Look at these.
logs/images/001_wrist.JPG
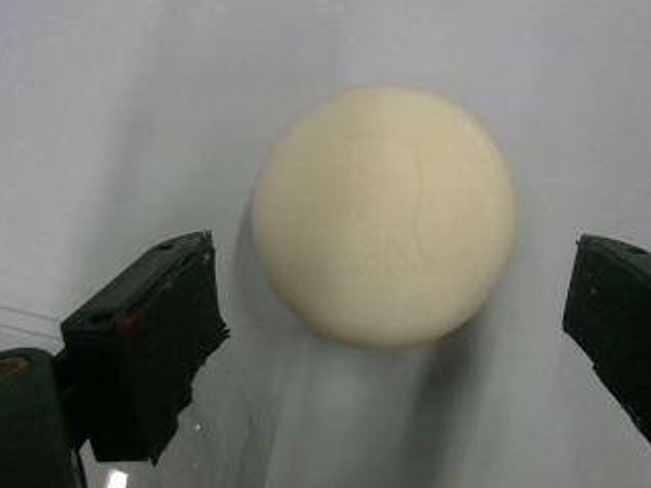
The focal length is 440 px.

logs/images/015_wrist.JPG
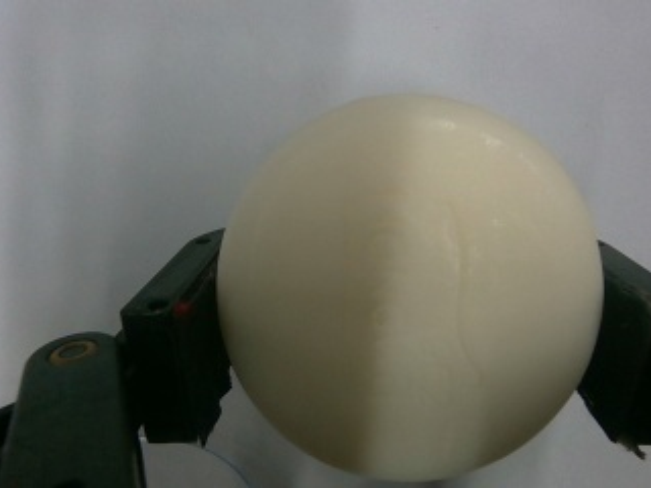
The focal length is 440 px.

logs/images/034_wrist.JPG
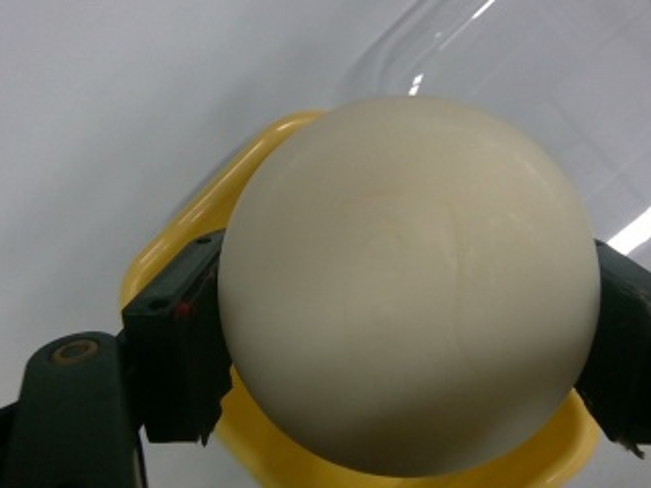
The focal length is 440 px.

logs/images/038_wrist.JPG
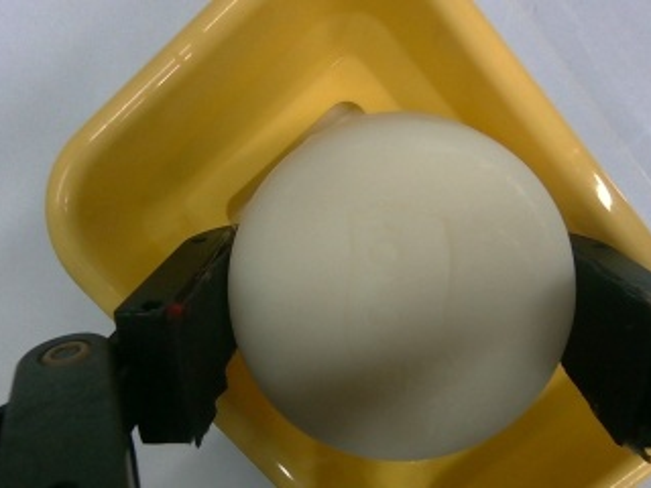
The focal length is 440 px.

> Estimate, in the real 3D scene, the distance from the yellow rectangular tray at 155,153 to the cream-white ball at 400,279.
approximately 62 mm
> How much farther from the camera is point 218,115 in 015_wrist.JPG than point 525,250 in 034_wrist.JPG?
37 mm
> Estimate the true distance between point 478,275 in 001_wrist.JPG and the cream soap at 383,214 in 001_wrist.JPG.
approximately 26 mm
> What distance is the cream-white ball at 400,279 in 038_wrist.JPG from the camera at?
approximately 69 mm
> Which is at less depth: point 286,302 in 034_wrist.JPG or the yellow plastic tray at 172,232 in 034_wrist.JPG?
point 286,302 in 034_wrist.JPG
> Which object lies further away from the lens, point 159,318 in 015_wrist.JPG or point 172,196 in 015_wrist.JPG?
point 172,196 in 015_wrist.JPG
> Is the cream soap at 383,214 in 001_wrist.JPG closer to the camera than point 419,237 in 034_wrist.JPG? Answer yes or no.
no
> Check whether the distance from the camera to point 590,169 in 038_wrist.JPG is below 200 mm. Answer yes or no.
yes
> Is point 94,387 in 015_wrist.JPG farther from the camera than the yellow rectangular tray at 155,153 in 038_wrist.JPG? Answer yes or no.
no
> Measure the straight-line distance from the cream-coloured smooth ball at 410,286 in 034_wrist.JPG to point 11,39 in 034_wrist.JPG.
approximately 192 mm
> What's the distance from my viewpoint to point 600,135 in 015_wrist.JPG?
approximately 98 mm
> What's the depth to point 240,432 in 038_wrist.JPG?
approximately 99 mm
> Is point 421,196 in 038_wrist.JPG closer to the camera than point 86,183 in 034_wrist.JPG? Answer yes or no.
yes
